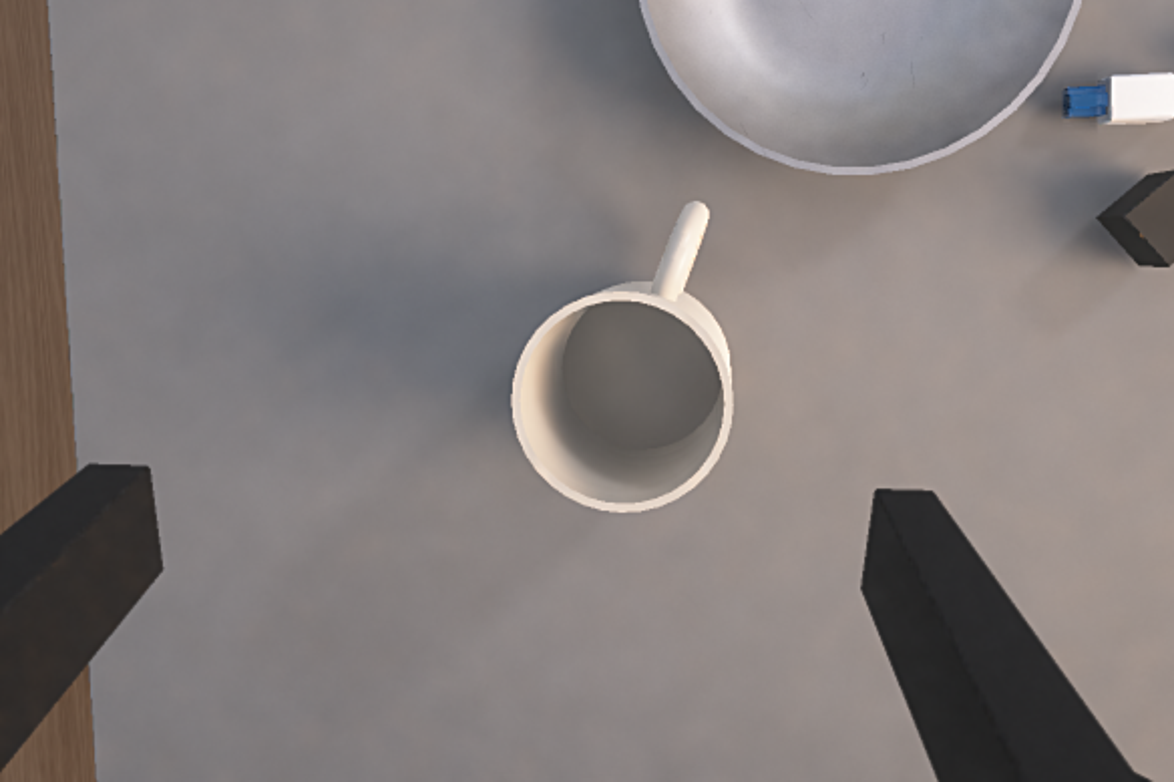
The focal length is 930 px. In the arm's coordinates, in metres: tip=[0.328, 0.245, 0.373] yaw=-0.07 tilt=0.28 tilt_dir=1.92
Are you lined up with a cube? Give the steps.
Cube: at (1160, 220)
Going straight down, the gripper lands at: (665, 321)
Error right in the image: about 0.192 m
Error up in the image: about 0.052 m
Image right, in the arm's axes = (cos(yaw), sin(yaw)) = (cos(-0.07), sin(-0.07)) = (0.998, -0.070)
Image up, in the arm's axes = (-sin(yaw), cos(yaw)) = (0.070, 0.998)
Move = error right * image right + error up * image up = 0.192 * (0.998, -0.070) + 0.052 * (0.070, 0.998) = (0.195, 0.038) m
Target = tip + move = (0.328, 0.245) + (0.195, 0.038) = (0.523, 0.283) m
Length of the move = sqrt(0.195^2 + 0.038^2) = 0.199 m
Lined up (within 0.02 m)? 0.199 >= 0.02, so no
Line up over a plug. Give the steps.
Plug: at (1126, 99)
Going straight down, the gripper lands at: (665, 321)
Error right in the image: about 0.181 m
Error up in the image: about 0.099 m
Image right, in the arm's axes = (cos(yaw), sin(yaw)) = (cos(-0.07), sin(-0.07)) = (0.998, -0.070)
Image up, in the arm's axes = (-sin(yaw), cos(yaw)) = (0.070, 0.998)
Move = error right * image right + error up * image up = 0.181 * (0.998, -0.070) + 0.099 * (0.070, 0.998) = (0.188, 0.086) m
Target = tip + move = (0.328, 0.245) + (0.188, 0.086) = (0.516, 0.331) m
Length of the move = sqrt(0.188^2 + 0.086^2) = 0.207 m
Lined up before the move (within 0.02 m)? 0.207 >= 0.02, so no
